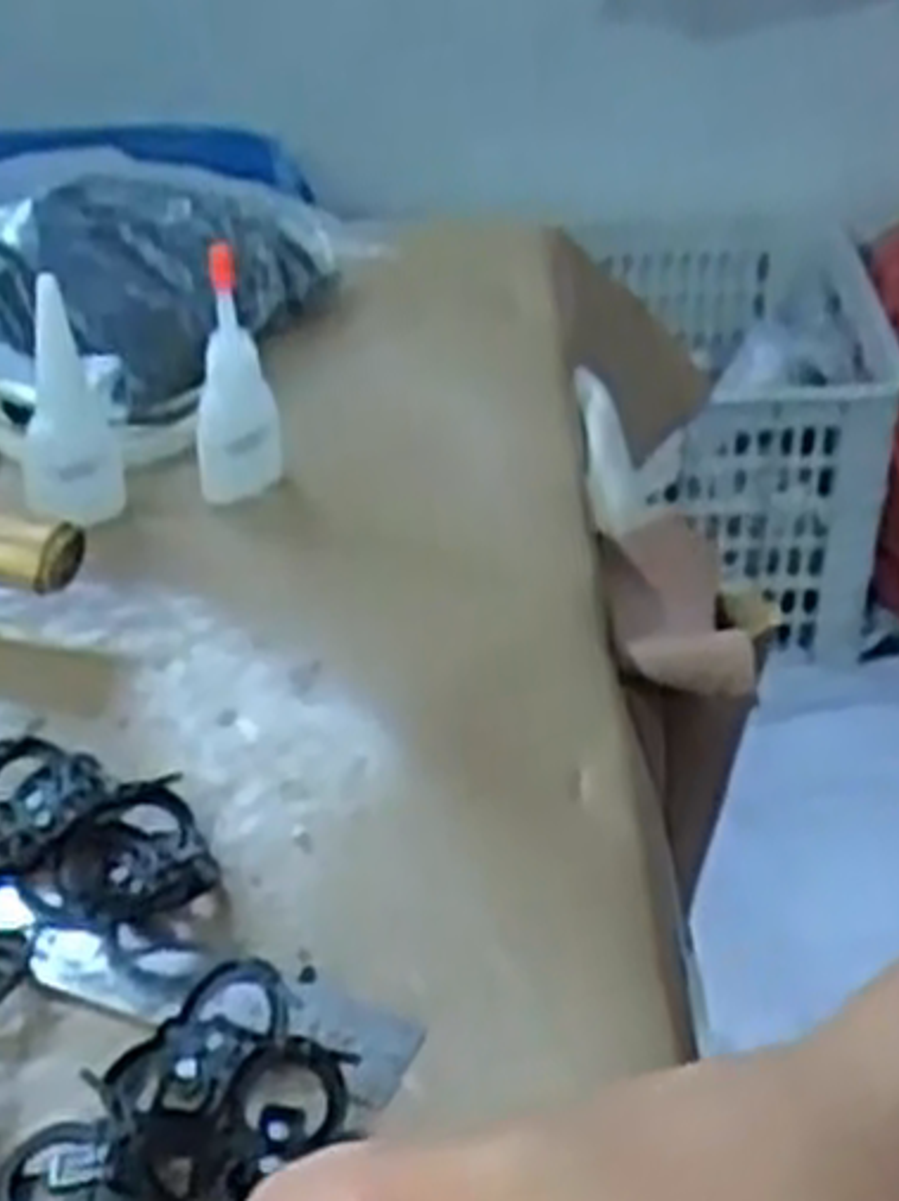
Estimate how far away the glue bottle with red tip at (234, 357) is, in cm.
61.6
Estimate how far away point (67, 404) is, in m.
0.586
